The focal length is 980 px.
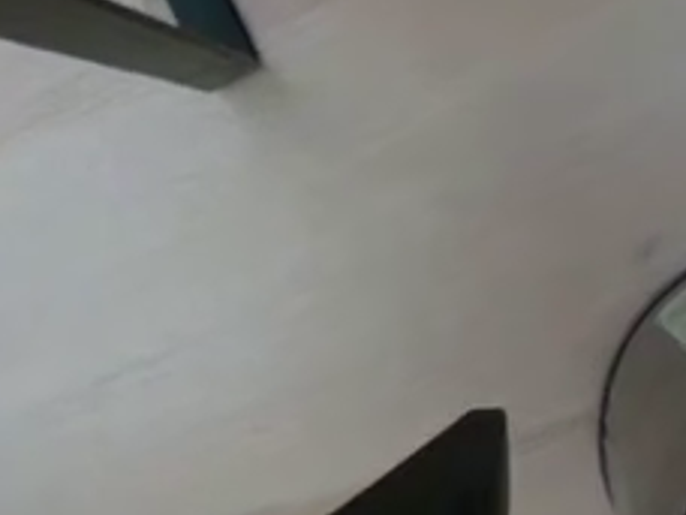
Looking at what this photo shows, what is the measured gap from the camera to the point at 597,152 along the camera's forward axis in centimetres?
18.2

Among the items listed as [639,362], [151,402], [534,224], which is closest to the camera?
[639,362]

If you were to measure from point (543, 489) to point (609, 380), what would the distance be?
0.086ft

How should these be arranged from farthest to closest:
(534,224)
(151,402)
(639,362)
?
(151,402) → (534,224) → (639,362)

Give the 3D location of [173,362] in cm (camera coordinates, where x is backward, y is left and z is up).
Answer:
(-20.5, 3.2, -2.1)

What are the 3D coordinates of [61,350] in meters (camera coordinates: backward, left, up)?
(-0.210, 0.054, -0.019)

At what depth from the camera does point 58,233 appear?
0.207 metres

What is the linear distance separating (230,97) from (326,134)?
0.019 m

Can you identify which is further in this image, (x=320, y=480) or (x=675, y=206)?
(x=320, y=480)

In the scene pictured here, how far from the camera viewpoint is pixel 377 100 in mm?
190

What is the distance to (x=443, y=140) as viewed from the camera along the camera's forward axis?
0.188 m

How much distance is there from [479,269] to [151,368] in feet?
0.224

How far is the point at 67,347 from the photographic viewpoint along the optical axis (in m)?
0.209

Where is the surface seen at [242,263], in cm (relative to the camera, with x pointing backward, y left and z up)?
(-20.0, 1.8, -0.1)

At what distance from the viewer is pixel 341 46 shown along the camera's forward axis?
19.1cm

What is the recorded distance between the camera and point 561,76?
0.597ft

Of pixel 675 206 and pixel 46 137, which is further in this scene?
pixel 46 137

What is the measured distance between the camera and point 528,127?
7.26 inches

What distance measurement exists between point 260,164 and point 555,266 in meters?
0.060

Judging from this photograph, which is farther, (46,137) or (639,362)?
(46,137)

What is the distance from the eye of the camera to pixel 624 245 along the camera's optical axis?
7.20 inches

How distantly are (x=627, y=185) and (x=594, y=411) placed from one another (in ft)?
0.148
